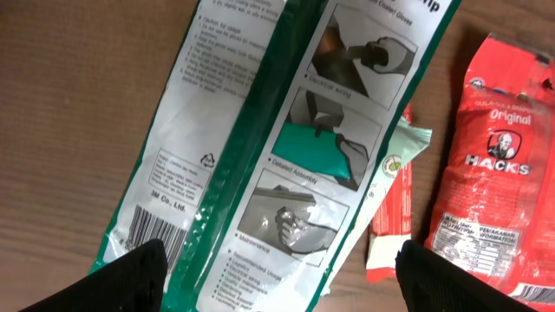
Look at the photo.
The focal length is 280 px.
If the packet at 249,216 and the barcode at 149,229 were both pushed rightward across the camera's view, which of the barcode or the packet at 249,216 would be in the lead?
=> The packet
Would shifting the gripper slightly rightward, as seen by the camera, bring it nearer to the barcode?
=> No
